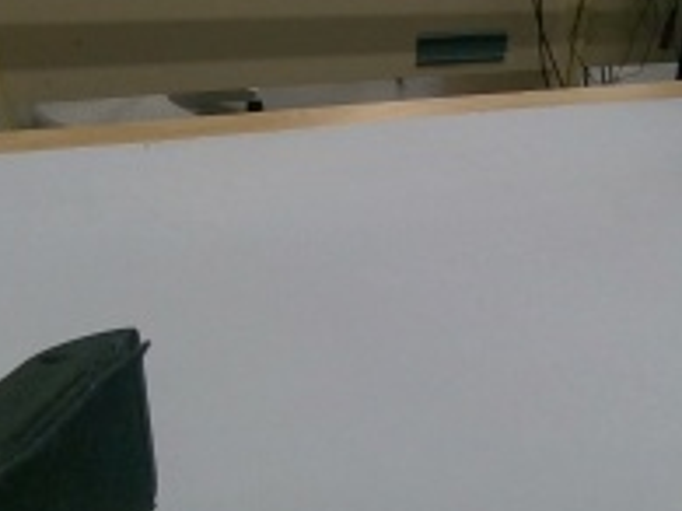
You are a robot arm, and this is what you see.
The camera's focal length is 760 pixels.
How far is the spot at 285,61 from where the picture was taken?
[A] 152cm
[B] 70cm
[A]

How far away from the viewer does the spot at 169,281 sit?
[A] 30cm
[B] 43cm
[C] 62cm
[A]

How far away does the spot at 316,8 sit from the point where this was shot?
[A] 149cm
[B] 88cm
[A]

In this image, which is closer: the spot at 169,26 or the spot at 659,463?
[A] the spot at 659,463
[B] the spot at 169,26
[A]

Give me the range from the camera to the spot at 666,316.
[A] 28cm
[B] 61cm
[A]

The spot at 571,498 closer than 9cm to the lens?
[A] No
[B] Yes
[A]

